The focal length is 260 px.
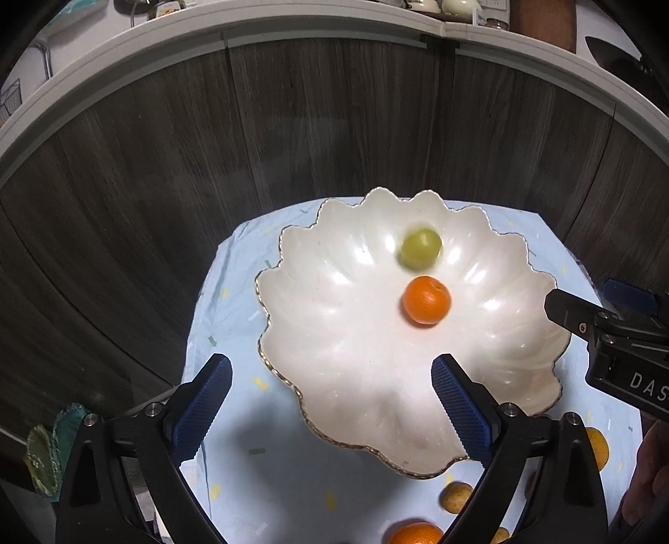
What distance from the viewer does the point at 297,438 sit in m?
0.18

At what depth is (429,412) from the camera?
0.18 meters

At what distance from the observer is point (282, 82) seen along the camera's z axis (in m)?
0.28

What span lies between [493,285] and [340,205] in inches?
7.63

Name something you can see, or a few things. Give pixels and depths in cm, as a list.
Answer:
- round yellow-green fruit [419, 248]: 25.8 cm
- round orange citrus fruit [427, 300]: 21.4 cm
- pale blue confetti-patterned cloth [234, 301]: 26.7 cm

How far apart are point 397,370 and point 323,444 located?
0.295ft

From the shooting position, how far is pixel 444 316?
223mm

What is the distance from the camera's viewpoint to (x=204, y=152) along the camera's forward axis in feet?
0.96

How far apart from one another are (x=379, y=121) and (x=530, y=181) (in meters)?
0.32

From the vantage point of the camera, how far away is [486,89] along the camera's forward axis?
326 mm

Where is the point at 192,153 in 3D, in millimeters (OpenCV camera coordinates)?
(-193, -180, 284)

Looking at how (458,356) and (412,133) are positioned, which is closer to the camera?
(458,356)

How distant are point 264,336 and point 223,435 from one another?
0.343 ft

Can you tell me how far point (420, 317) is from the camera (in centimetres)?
21.7

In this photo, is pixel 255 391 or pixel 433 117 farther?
pixel 433 117

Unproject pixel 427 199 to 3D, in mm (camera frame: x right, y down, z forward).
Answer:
(113, -99, 277)

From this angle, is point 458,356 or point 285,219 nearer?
point 458,356

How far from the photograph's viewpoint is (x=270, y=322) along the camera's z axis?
0.610 feet
